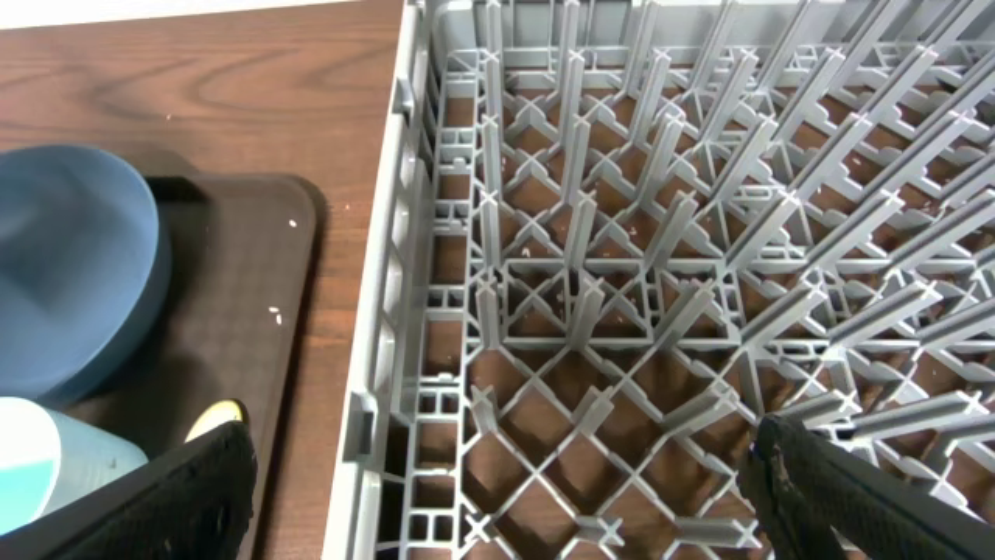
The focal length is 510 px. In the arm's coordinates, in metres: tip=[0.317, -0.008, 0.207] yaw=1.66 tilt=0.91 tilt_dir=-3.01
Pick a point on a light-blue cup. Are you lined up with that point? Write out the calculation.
Light-blue cup: at (84, 240)
Going straight down, the gripper lands at: (511, 516)
Offset right in the image ~ -0.317 m
Offset up in the image ~ 0.181 m
Image right, in the arm's axes = (cos(yaw), sin(yaw)) = (cos(1.66), sin(1.66)) = (-0.089, 0.996)
Image up, in the arm's axes = (-sin(yaw), cos(yaw)) = (-0.996, -0.089)
Move = offset right * image right + offset up * image up = -0.317 * (-0.089, 0.996) + 0.181 * (-0.996, -0.089) = (-0.152, -0.332) m
Target = tip + move = (0.317, -0.008) + (-0.152, -0.332) = (0.165, -0.340) m
Length of the move = sqrt((-0.152)**2 + (-0.332)**2) = 0.365 m
Lined up (within 0.02 m)? 0.365 >= 0.02, so no
